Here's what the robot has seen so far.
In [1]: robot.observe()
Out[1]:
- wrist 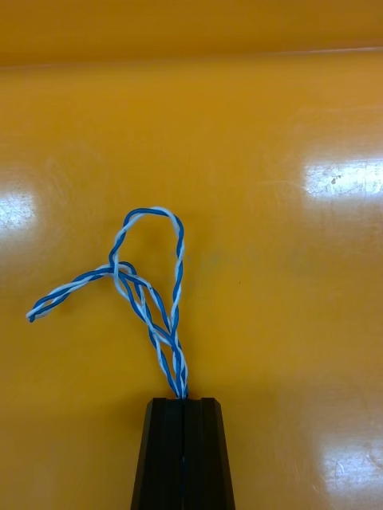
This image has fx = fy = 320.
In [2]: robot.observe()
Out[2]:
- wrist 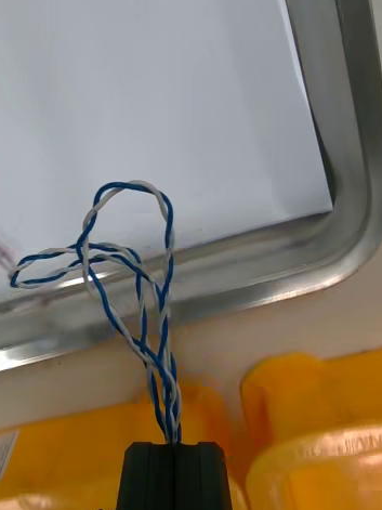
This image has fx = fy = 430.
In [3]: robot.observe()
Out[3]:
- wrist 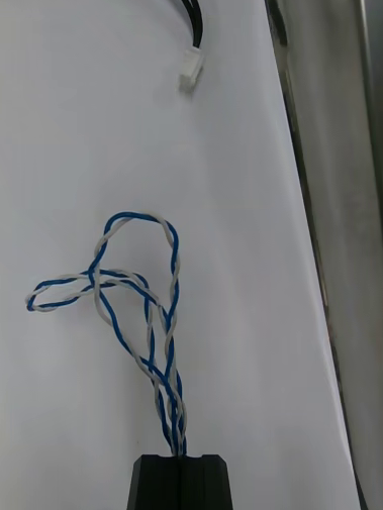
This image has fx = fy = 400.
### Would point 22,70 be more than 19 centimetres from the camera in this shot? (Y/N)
N

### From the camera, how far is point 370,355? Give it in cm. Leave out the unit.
11.9

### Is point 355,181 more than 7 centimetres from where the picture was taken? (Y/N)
Y

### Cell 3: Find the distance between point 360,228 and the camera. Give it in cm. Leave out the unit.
10.4

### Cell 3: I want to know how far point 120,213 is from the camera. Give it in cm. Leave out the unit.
12.3

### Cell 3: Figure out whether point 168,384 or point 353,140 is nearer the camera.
point 353,140

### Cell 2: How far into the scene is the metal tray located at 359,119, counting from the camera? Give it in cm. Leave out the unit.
16.0

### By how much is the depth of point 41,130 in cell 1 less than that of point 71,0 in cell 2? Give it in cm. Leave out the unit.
7.4

